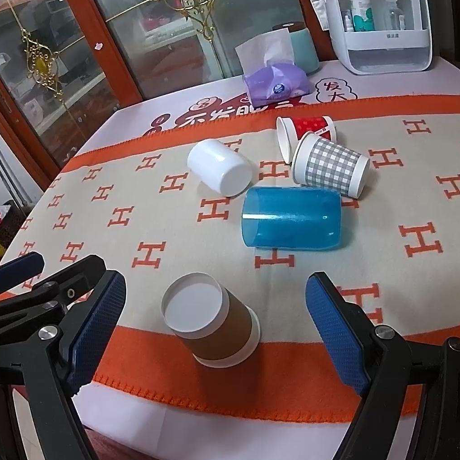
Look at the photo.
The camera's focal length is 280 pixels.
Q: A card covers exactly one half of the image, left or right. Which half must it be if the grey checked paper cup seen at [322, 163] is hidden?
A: Right.
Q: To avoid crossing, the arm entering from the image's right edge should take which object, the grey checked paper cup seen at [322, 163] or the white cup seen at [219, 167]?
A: The grey checked paper cup.
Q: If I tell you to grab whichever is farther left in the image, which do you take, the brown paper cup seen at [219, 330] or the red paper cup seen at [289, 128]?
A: The brown paper cup.
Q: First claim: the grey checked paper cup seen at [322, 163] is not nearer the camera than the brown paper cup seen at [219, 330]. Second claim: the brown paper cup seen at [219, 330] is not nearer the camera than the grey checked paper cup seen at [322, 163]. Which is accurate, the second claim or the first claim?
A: The first claim.
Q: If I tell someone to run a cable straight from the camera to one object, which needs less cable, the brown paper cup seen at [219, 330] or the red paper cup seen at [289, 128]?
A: The brown paper cup.
